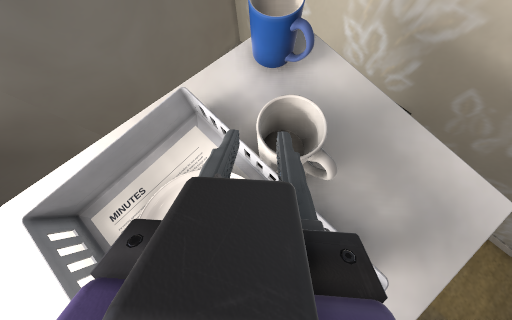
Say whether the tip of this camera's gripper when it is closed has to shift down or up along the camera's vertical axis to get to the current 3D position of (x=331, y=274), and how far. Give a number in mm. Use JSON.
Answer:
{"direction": "down", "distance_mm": 52}

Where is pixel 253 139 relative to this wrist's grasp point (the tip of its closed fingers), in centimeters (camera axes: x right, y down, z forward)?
(-0.6, -1.4, 13.2)

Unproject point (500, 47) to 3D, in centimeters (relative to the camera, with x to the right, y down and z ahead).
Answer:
(63.3, -29.1, 46.5)

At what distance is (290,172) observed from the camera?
0.352ft

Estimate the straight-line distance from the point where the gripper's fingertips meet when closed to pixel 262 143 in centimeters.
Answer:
2.9

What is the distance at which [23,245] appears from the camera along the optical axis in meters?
0.268

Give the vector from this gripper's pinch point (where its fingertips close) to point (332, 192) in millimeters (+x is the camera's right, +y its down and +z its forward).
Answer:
(115, 69, 107)

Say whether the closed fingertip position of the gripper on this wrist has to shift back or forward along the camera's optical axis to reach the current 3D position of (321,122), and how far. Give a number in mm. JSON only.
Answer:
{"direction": "forward", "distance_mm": 40}

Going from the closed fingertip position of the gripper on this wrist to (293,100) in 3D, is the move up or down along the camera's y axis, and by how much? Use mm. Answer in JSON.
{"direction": "up", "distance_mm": 52}

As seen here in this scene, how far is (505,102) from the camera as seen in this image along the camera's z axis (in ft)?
1.749

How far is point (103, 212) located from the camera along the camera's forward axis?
0.893 feet

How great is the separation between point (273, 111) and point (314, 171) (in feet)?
0.327

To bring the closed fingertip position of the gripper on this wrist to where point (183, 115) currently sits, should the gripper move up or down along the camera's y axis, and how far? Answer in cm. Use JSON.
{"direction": "up", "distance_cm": 5.3}

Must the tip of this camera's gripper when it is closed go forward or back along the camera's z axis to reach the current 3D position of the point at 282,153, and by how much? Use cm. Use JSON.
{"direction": "back", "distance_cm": 3.9}

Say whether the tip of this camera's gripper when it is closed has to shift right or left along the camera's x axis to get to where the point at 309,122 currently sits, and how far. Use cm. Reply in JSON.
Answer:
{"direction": "right", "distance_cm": 6.8}

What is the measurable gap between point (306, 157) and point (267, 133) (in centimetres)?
10.8

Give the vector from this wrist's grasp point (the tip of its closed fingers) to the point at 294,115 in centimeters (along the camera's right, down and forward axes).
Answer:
(5.1, -4.1, 7.9)

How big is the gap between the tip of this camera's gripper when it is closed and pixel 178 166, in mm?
176

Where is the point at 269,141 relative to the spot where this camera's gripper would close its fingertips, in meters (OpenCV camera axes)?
(0.020, -0.010, 0.123)

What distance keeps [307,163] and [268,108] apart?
0.336ft
